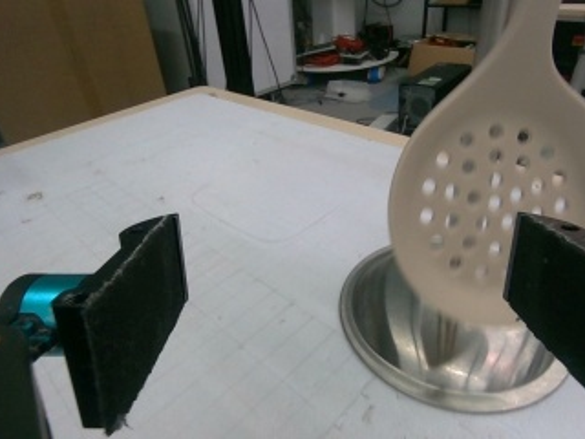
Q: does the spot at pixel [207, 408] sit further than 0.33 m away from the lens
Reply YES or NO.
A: NO
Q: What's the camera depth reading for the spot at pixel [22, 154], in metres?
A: 0.57
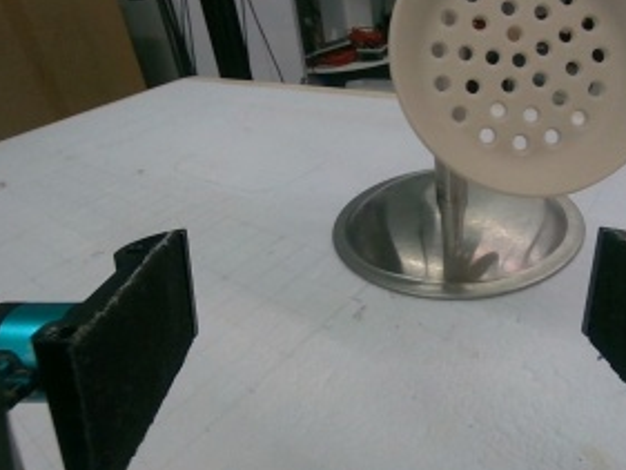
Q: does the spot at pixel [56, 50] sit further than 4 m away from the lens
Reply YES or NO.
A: NO
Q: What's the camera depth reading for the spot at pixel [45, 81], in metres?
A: 1.80
